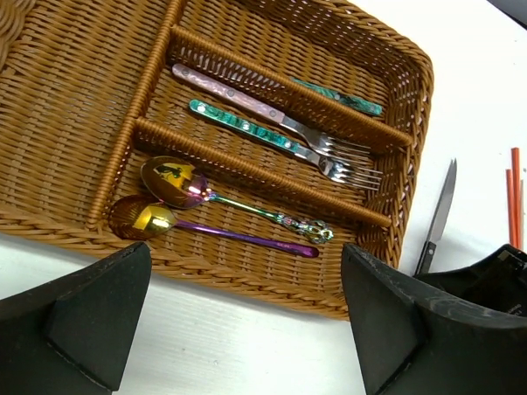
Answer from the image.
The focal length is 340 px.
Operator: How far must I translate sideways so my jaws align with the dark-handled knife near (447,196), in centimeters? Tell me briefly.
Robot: Close to 25.1 centimeters right.
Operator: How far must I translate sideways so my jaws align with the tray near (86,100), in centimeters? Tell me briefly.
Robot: Close to 14.4 centimeters left.
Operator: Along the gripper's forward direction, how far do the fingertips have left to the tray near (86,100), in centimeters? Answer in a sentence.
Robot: I'd say 18.1 centimeters.
